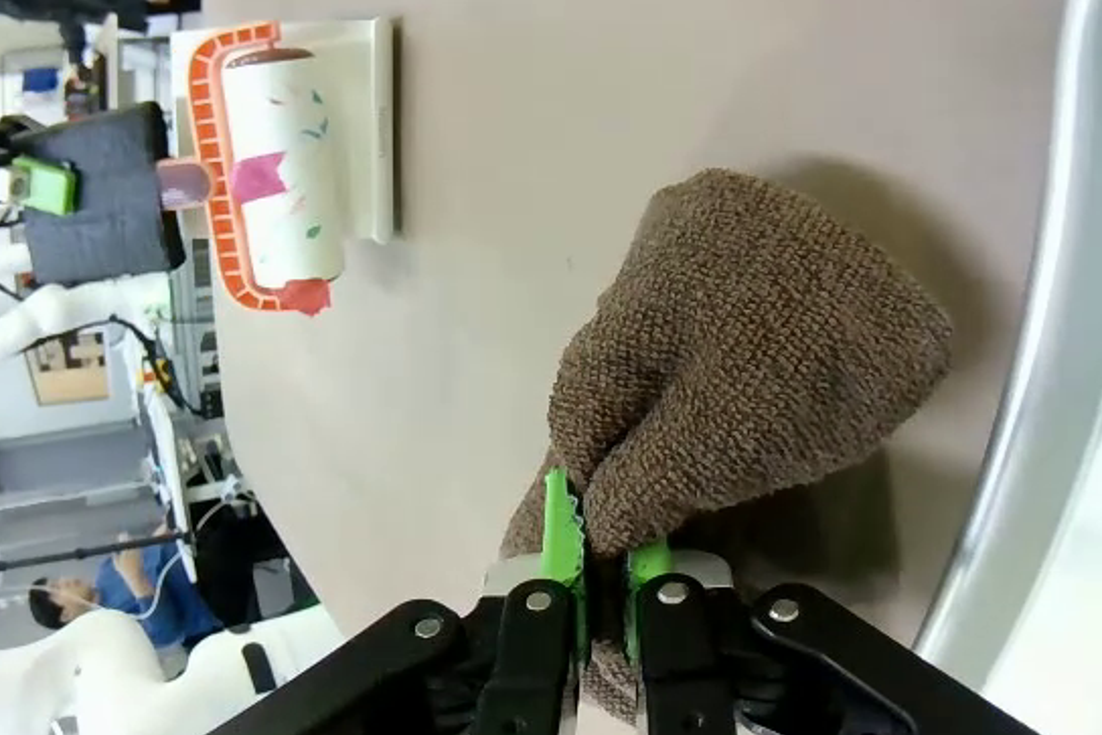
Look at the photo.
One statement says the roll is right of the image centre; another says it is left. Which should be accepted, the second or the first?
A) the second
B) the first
A
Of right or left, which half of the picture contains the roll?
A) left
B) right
A
